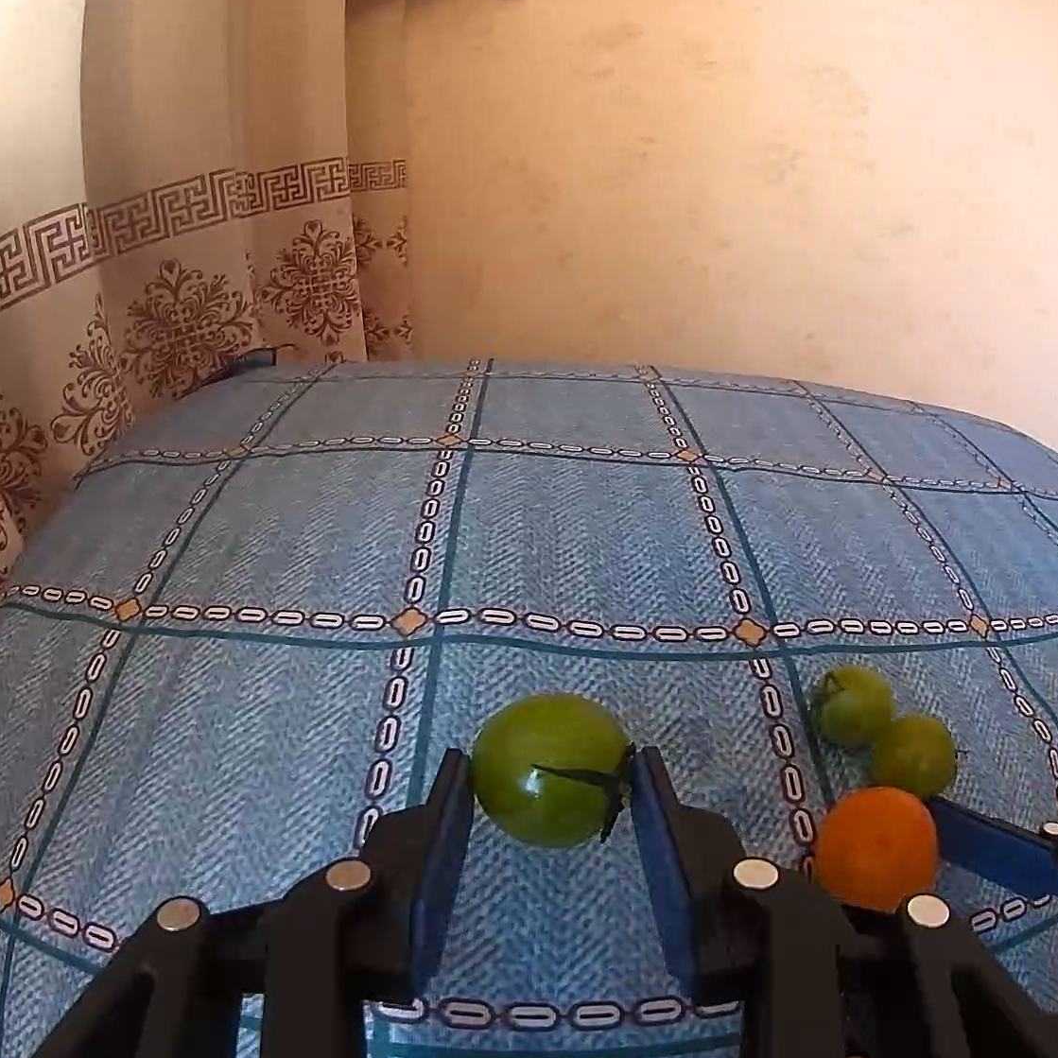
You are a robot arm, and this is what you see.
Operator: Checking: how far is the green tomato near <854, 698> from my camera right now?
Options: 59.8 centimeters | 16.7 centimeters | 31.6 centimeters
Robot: 16.7 centimeters
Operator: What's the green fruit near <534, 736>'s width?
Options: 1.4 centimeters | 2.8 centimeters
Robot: 2.8 centimeters
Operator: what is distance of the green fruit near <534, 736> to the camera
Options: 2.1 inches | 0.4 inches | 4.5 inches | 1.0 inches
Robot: 4.5 inches
